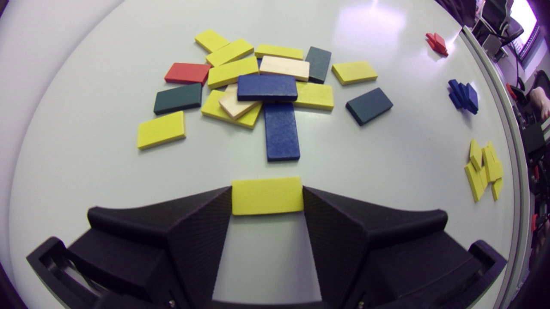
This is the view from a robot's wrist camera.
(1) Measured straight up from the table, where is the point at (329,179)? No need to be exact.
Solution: 0 in.
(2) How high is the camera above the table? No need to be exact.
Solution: 5 in.
